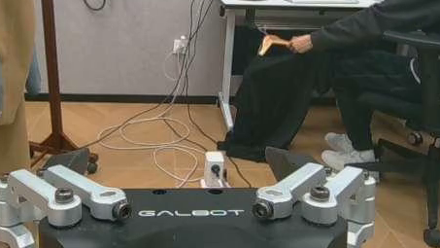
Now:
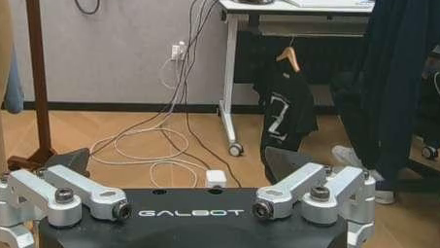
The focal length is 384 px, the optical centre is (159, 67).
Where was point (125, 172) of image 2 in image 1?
[130, 157]
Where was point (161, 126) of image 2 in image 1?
[164, 116]
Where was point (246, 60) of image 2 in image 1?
[243, 53]
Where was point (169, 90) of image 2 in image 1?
[171, 82]
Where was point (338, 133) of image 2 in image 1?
[331, 121]
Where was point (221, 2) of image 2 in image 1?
out of view
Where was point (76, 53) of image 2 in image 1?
[83, 47]
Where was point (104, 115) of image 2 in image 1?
[110, 106]
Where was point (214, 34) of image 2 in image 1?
[213, 29]
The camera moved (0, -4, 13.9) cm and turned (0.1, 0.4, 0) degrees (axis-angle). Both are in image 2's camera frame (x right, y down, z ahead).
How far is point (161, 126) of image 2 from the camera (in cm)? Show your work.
Same point in image 1: (164, 116)
Lens distortion: small
With the camera's turn undone = (164, 116) rotated by (-0.1, -0.4, 0) degrees = (161, 117)
Shift in y = 117 - 126 = -9 px, too small to triangulate
Depth ≈ 221.6 cm
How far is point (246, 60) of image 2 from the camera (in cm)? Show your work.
Same point in image 1: (243, 53)
Lens distortion: small
With the camera's turn undone = (243, 53) rotated by (-0.1, -0.4, 0) degrees = (240, 54)
Shift in x = 240 - 246 = -6 px, too small to triangulate
Depth ≈ 210.0 cm
